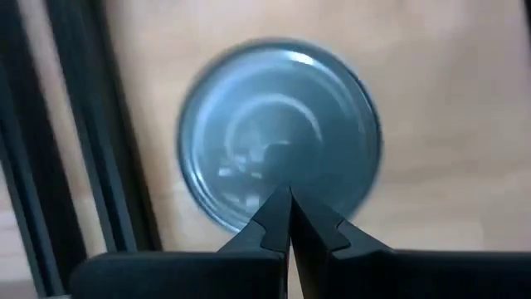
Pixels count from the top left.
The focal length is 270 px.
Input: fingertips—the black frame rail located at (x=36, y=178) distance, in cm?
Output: 15.3 cm
